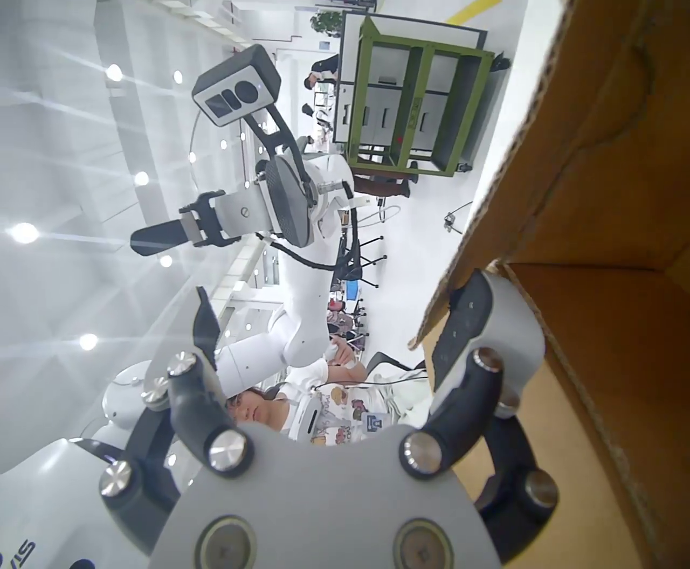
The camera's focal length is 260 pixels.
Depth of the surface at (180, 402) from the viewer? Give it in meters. 0.068
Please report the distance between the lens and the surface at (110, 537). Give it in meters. 0.221
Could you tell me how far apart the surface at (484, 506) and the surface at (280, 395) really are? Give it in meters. 0.976
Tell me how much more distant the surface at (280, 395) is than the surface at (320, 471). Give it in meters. 0.875
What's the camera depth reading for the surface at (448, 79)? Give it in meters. 1.422
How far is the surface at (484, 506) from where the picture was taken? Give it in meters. 0.061
